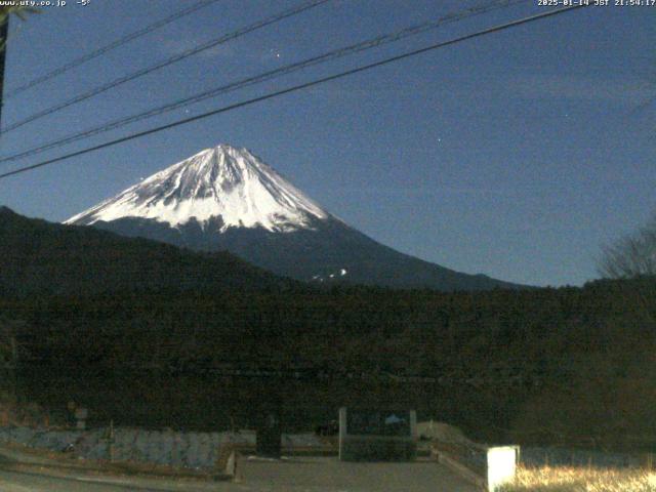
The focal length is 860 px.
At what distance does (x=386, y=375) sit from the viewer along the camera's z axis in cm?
4897

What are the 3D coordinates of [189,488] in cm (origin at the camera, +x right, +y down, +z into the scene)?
(-187, 326, 1164)

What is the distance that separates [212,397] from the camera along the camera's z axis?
132 ft

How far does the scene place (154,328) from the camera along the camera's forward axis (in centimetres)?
5372

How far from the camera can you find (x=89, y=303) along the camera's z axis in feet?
183

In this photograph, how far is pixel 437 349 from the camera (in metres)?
51.0

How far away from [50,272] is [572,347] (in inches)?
1521

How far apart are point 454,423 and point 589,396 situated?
9.49 meters

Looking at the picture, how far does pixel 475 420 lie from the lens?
3488cm

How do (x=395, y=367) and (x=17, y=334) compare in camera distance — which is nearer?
(x=17, y=334)

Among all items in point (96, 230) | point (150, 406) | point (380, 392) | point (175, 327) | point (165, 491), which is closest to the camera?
point (165, 491)

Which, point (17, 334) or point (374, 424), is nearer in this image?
point (374, 424)

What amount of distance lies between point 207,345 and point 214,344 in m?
0.44

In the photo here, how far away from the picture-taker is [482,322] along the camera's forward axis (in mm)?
53250

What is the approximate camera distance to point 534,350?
48.8 m

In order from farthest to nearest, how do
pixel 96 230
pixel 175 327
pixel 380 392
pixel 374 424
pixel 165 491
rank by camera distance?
pixel 96 230 > pixel 175 327 > pixel 380 392 > pixel 374 424 > pixel 165 491

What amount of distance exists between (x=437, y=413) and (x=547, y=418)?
16.3 feet

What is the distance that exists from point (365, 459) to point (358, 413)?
43.1 inches

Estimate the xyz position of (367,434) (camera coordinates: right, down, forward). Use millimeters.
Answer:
(782, 3729, 17141)

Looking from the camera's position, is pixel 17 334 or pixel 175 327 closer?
pixel 17 334

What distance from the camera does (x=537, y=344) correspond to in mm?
49094

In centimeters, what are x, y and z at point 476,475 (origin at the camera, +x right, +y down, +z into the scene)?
(235, 363, 1370)

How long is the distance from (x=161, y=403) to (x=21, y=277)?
3124 centimetres
